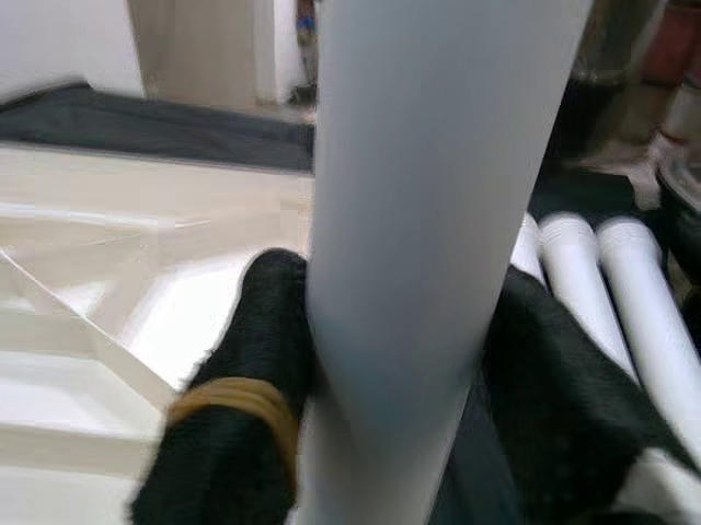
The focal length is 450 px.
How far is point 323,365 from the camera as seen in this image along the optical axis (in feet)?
0.23

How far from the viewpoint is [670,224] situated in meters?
0.36

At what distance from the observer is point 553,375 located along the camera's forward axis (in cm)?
6.1

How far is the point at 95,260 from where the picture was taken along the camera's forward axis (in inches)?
12.40

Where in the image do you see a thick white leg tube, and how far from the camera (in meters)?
(438, 219), 0.059 meters

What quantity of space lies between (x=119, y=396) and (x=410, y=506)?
20.3 cm

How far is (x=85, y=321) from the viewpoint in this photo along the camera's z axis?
24.6 centimetres

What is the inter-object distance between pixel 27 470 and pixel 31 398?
0.158 ft

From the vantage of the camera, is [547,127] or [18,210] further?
[18,210]

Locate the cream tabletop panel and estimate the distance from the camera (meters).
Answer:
(100, 362), 0.249 meters

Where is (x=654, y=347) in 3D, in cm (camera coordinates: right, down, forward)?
(17.6, 5.3, 26.3)

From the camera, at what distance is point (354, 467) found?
8.1 centimetres

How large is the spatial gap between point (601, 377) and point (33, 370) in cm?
28.6

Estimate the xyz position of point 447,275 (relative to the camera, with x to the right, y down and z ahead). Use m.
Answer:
(0.013, 0.002, 0.063)

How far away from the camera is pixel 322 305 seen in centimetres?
6.9

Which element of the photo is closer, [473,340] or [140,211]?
[473,340]

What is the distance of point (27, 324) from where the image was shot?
9.81 inches
